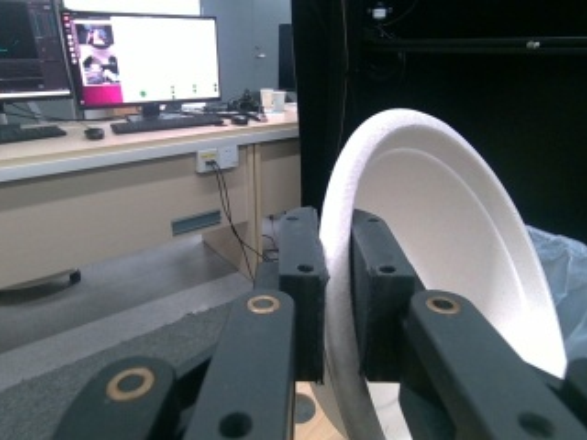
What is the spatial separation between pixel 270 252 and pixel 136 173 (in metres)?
0.955

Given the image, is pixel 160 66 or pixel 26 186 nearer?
pixel 26 186

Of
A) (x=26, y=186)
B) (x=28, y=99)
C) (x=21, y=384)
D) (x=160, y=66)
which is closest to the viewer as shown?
(x=26, y=186)

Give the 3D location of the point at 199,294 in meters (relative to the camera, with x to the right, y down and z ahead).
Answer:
(-0.428, 0.336, 1.794)

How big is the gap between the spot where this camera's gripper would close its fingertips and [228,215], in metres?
1.572

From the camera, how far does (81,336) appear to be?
152.2 cm

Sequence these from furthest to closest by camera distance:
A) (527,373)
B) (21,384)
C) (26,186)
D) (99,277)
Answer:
(99,277)
(21,384)
(26,186)
(527,373)

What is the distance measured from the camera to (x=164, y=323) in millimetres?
1597

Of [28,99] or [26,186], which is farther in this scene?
[28,99]

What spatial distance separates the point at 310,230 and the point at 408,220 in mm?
106

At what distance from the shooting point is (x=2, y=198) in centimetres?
117.4

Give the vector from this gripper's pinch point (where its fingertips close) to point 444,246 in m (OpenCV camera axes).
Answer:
(0.066, 0.006, 0.082)

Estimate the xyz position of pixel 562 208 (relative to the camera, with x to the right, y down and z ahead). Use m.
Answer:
(0.692, -0.031, 1.028)

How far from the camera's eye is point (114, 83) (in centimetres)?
157.2

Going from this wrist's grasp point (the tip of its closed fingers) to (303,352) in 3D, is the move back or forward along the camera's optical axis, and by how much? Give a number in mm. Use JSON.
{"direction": "back", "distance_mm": 34}

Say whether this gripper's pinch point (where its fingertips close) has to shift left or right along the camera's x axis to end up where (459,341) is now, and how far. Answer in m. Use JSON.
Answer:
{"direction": "right", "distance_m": 0.017}

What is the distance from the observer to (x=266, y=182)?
1738 millimetres

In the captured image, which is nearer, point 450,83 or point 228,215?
point 450,83

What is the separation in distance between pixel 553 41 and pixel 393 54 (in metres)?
0.507

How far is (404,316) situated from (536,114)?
46.30 inches

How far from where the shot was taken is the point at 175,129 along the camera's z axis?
1.569m

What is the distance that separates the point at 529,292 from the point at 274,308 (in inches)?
6.69

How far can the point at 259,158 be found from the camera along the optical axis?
1663 millimetres

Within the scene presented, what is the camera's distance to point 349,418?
8.3 centimetres

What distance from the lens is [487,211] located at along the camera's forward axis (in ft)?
0.646

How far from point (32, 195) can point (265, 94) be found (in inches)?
47.85

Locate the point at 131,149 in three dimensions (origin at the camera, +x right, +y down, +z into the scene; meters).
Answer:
(-0.549, -0.239, 1.336)
